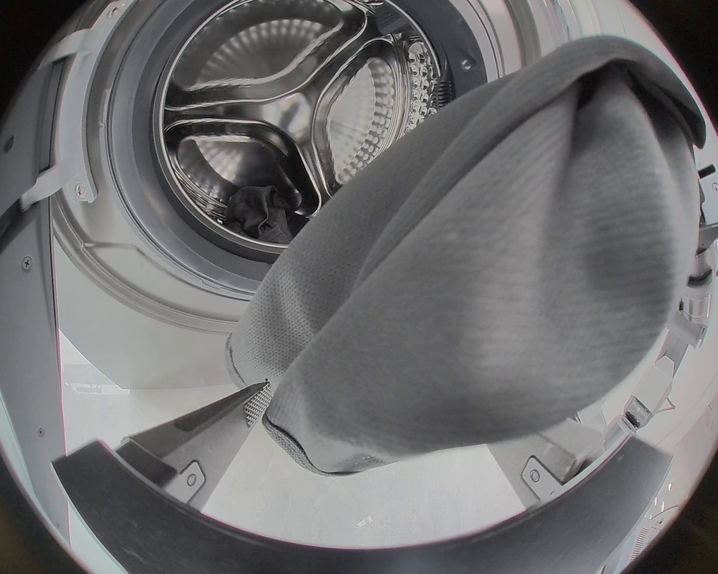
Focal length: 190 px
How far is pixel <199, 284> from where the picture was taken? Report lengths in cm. Looks like 14.4 cm.
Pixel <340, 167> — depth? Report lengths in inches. Estimated at 16.0 in.
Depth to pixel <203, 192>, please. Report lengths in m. I'd say 0.278 m.
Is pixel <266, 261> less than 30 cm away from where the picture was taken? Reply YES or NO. YES
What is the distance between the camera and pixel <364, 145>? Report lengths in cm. The depth is 38.9 cm.
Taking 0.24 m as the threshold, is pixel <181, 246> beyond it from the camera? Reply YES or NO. NO
